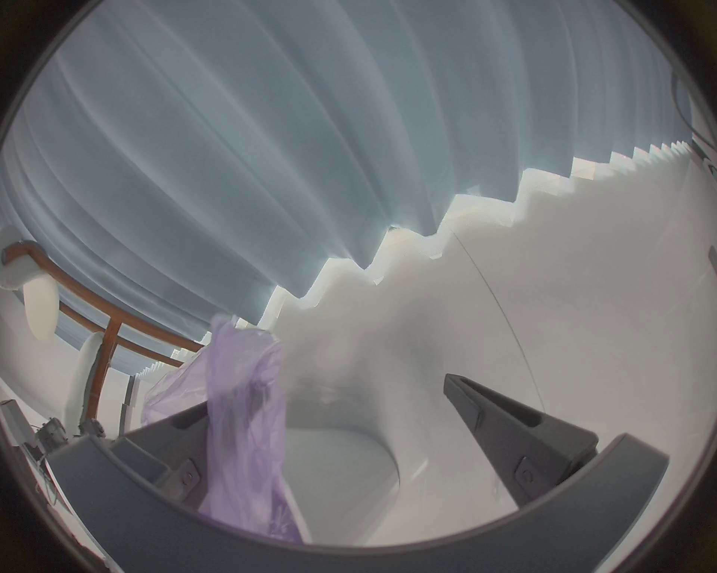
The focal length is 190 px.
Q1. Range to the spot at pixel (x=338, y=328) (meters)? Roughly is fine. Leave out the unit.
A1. 0.43

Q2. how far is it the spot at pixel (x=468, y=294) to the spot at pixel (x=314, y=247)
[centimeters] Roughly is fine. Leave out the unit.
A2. 38

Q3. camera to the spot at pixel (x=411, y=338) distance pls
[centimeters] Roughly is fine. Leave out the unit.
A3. 34

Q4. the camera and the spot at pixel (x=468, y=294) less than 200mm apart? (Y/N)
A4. N

